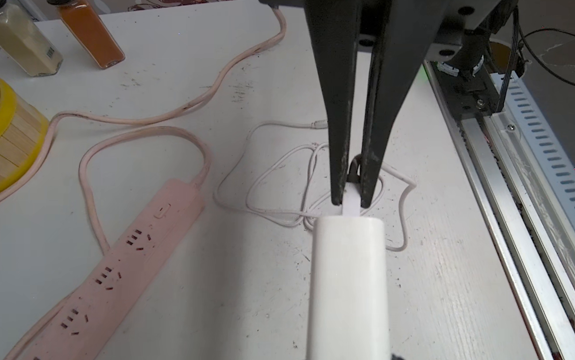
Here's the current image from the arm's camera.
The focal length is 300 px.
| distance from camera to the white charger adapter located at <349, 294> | 86 millimeters |
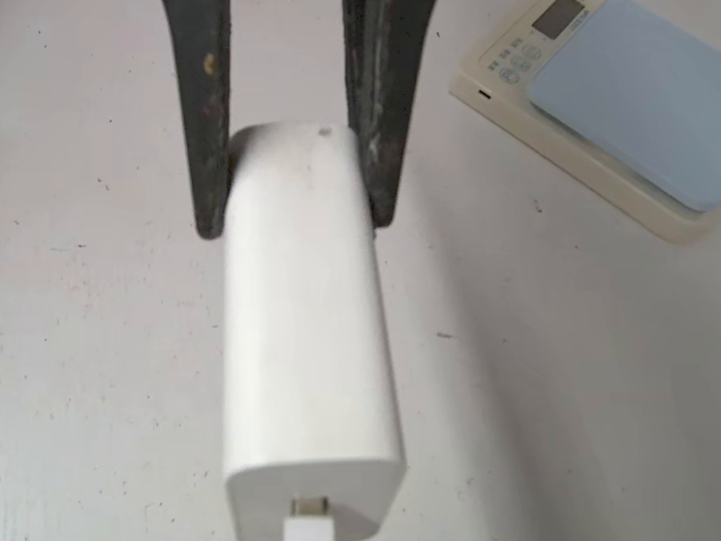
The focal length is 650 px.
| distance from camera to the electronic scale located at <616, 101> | 413 millimeters |
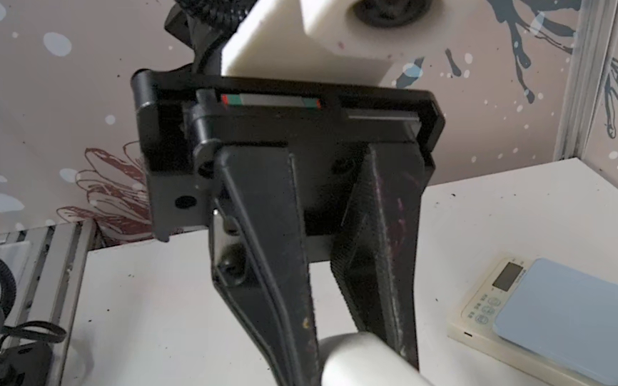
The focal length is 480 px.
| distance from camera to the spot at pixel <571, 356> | 369 millimeters |
